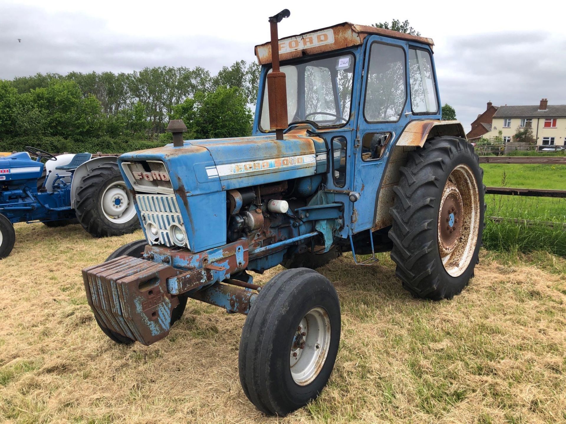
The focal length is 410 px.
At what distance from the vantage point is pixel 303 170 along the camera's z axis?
317 centimetres

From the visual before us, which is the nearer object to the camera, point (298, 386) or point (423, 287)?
point (298, 386)

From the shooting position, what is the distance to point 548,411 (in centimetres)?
225

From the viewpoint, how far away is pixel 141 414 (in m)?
2.39

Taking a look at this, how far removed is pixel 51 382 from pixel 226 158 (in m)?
1.90

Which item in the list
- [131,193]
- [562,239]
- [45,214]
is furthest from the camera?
[45,214]

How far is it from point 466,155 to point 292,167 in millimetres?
1828

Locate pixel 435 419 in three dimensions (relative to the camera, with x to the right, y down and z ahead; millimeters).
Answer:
(841, 1146, 2250)

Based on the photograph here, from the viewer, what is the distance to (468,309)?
3510 millimetres

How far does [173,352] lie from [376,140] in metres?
2.35

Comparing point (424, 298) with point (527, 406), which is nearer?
point (527, 406)

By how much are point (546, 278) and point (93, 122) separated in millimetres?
30872

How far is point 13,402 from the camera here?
2.51 meters

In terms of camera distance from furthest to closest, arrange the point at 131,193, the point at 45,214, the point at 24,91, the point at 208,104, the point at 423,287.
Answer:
1. the point at 24,91
2. the point at 208,104
3. the point at 45,214
4. the point at 423,287
5. the point at 131,193

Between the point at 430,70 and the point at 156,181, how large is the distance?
2.97 metres

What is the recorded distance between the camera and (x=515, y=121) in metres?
47.6

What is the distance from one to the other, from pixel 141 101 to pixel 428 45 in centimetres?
4925

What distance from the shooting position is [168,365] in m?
2.92

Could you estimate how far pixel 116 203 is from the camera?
22.6 feet

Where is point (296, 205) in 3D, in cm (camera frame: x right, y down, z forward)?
(11, -5, 341)

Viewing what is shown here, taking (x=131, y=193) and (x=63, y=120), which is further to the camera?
(x=63, y=120)

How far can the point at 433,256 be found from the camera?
11.3 ft

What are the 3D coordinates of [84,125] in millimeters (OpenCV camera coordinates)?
(-13926, -6080, 28516)
